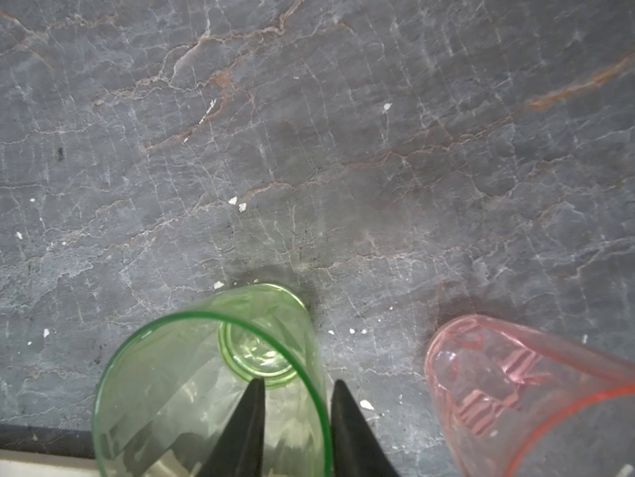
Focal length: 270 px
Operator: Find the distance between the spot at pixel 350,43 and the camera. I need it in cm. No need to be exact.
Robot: 17 centimeters
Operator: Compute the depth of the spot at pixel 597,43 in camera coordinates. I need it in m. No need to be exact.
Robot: 0.16 meters
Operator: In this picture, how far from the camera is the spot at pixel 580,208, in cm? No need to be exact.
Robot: 17 centimeters
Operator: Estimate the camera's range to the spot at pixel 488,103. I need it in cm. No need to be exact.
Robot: 17 centimeters
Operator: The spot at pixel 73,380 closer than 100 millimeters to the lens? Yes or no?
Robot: no
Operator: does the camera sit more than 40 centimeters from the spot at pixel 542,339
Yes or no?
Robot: no
